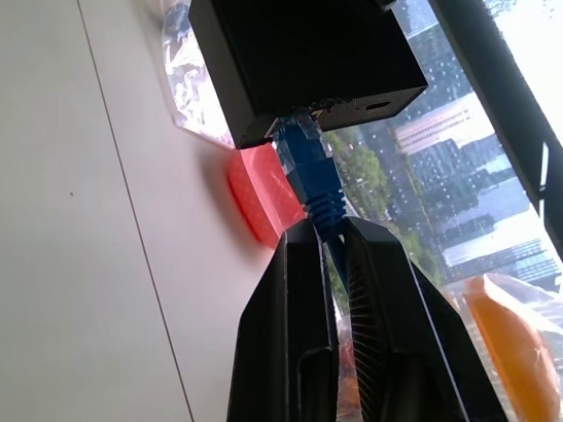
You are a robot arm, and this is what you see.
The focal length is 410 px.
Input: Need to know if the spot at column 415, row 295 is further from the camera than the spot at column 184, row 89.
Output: no
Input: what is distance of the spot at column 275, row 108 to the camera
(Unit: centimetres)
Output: Around 9.6 cm.
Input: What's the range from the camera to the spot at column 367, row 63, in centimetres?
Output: I'd estimate 10.6 cm.
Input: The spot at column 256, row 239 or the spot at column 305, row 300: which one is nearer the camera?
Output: I'd say the spot at column 305, row 300.
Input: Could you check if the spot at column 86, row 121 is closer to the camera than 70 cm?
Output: yes
